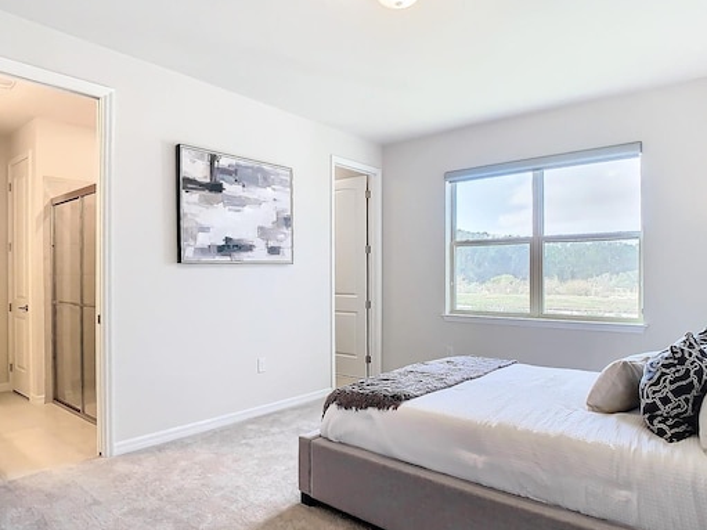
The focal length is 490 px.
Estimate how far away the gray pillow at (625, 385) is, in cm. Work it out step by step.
Endpoints: (588, 409), (657, 353)
Real size ≈ 35.9 cm
Size in the image = √((657 − 588)² + (409 − 353)²) = 89 px
Distance from the camera = focal length × real size / size in the image = 490 × 35.9 / 89 = 197.7 cm
